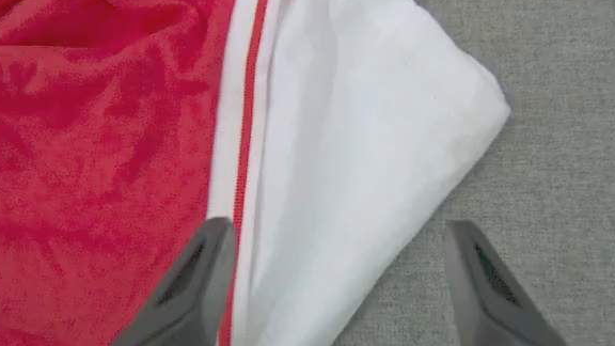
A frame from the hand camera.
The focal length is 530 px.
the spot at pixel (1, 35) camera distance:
7.9 inches
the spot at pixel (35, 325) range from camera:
7.0 inches
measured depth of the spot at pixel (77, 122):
7.7 inches
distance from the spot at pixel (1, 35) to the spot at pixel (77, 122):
1.7 inches
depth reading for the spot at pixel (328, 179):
7.0 inches
